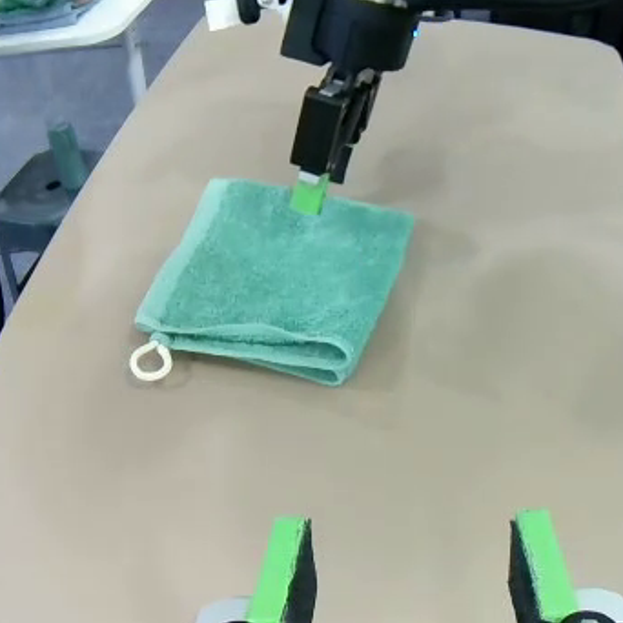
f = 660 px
[INFO] estimated width of the towel at (270, 286): 17.5cm
